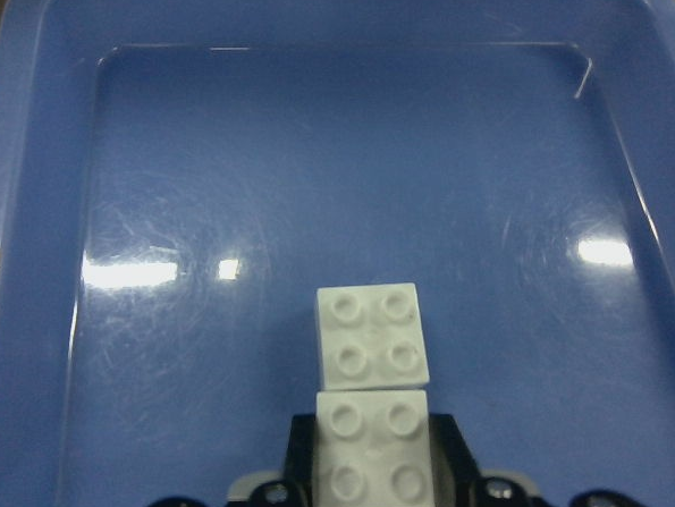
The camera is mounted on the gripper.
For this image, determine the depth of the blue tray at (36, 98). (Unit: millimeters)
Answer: 182 mm.
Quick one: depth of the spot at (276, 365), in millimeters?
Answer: 178 mm.
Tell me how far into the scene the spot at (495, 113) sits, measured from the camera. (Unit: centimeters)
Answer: 22.8 cm.
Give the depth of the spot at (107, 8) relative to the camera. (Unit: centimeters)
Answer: 21.0 cm.
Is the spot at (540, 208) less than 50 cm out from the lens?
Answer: Yes.
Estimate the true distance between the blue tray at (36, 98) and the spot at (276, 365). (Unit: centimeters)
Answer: 12.4 cm.
